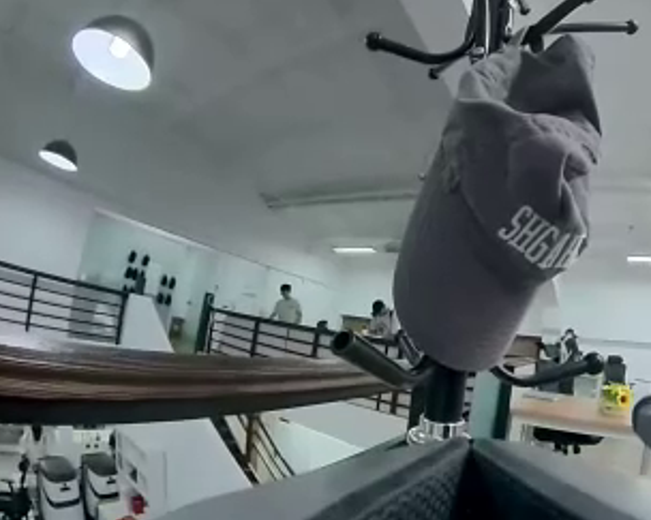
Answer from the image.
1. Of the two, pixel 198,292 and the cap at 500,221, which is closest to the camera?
the cap at 500,221
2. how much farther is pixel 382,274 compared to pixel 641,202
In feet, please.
around 9.5 feet
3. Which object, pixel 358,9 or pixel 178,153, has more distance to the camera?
pixel 178,153
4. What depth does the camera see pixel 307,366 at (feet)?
around 2.3 feet
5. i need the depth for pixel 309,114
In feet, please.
around 13.4 feet
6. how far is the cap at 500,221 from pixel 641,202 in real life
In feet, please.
around 16.7 feet
